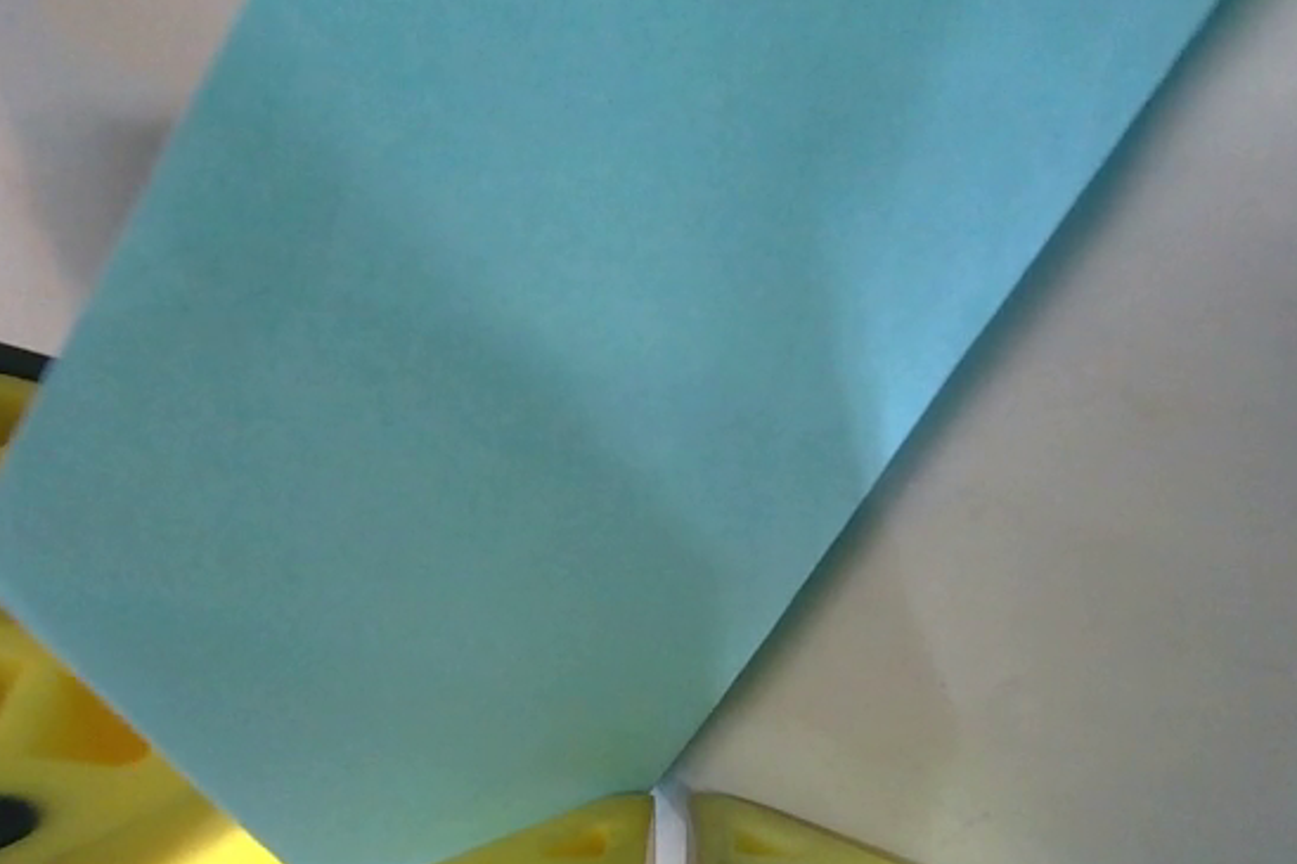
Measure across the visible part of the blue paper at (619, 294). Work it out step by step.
Real size ≈ 4.9 cm
Opposite edges: (238, 24), (875, 476)
Apparent size = √((875 - 238)² + (476 - 24)²) = 781 px
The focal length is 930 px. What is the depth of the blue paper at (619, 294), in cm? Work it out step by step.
Distance from the camera = focal length × real size / apparent size = 930 × 4.9 / 781 = 5.8 cm
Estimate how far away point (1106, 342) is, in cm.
5.2
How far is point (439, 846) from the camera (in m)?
0.092
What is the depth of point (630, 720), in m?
0.085
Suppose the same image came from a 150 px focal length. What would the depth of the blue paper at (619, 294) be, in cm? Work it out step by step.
Distance from the camera = focal length × real size / apparent size = 150 × 4.9 / 781 = 0.9 cm
